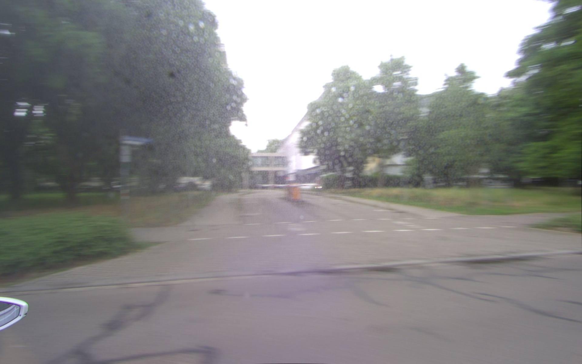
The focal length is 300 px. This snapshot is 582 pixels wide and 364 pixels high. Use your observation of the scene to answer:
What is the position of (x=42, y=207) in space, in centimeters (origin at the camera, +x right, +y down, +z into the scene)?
(-1195, 90, 1427)

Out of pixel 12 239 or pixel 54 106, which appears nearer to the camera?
pixel 12 239

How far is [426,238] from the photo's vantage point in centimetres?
806

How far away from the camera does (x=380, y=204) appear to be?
18.2m

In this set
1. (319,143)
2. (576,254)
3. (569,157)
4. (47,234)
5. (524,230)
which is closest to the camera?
(47,234)

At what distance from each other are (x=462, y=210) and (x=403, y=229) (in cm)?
609

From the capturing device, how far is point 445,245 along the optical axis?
285 inches

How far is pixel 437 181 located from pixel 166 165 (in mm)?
32019

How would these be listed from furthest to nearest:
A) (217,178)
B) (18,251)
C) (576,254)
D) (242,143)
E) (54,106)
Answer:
(242,143), (217,178), (54,106), (576,254), (18,251)

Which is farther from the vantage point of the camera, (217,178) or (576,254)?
(217,178)

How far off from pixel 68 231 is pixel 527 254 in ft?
31.4

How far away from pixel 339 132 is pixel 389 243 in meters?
24.8

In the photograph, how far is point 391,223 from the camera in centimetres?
1072

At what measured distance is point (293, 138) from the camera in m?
74.0

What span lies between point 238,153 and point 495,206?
30.3m

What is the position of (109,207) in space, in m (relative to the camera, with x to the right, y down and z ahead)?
(-8.43, 0.88, 13.77)

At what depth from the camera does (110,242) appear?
6335 mm

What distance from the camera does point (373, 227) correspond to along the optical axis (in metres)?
9.72

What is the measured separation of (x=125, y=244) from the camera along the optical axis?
658 centimetres

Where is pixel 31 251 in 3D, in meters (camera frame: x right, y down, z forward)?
(-4.55, 1.07, 5.22)

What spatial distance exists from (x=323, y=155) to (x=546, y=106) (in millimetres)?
18017

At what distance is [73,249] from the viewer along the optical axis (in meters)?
5.74

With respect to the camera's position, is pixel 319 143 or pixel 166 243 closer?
pixel 166 243
